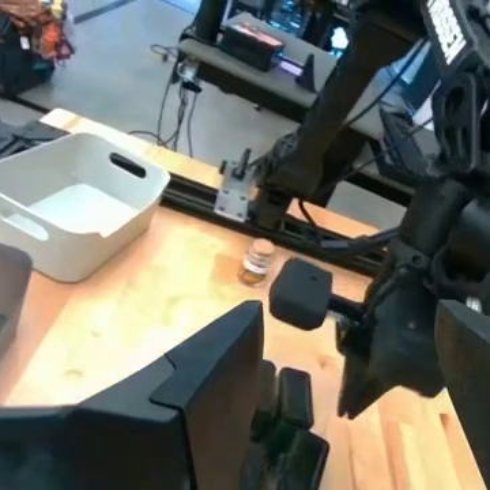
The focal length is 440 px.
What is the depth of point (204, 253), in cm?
62.9
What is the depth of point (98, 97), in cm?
258.7
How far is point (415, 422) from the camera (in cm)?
54.5
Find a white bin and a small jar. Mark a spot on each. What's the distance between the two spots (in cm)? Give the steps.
White bin: pixel (68, 195), depth: about 59.4 cm
Small jar: pixel (263, 251), depth: about 59.3 cm
Gap across the image: about 27.5 cm
Depth gap = 59.4 - 59.3 = 0.1 cm
Straight-line distance = sqrt(gap across the image^2 + depth gap^2) = sqrt(27.5^2 + 0.1^2) = 27.5 cm
